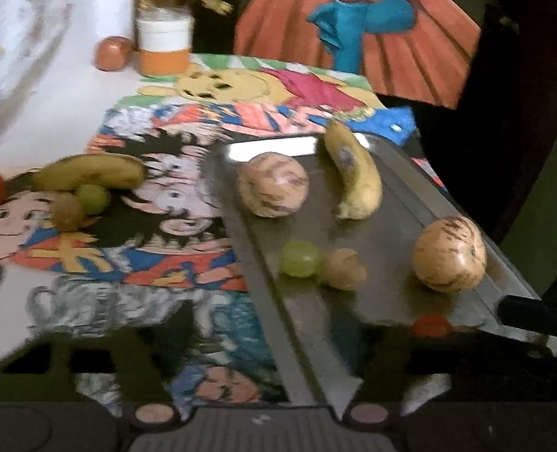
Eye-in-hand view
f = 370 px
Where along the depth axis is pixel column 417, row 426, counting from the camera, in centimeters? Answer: It's about 5.3 cm away.
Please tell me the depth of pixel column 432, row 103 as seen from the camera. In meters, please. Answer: 0.881 m from the camera.
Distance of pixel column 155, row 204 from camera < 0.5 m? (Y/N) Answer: Y
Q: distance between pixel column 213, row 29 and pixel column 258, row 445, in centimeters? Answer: Around 87.8 cm.
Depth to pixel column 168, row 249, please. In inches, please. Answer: It's 9.8 in away.
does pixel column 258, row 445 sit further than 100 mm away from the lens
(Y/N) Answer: N
